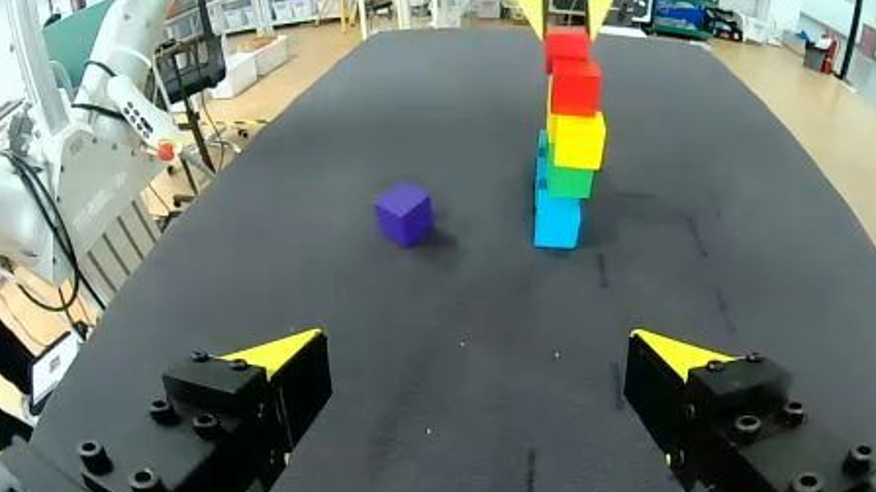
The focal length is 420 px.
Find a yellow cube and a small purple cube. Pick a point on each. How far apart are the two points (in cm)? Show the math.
Yellow cube: pixel (579, 138), depth ≈ 25.7 cm
Small purple cube: pixel (404, 210), depth ≈ 28.2 cm
Offset in the image plane ≈ 12.4 cm
Depth offset = 28.2 - 25.7 = 2.5 cm
Distance = √(offset in the image plane² + depth offset²) = √(12.4² + 2.5²) = 12.6 cm
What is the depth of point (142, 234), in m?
0.487
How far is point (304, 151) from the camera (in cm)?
40.8
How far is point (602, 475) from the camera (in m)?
0.162
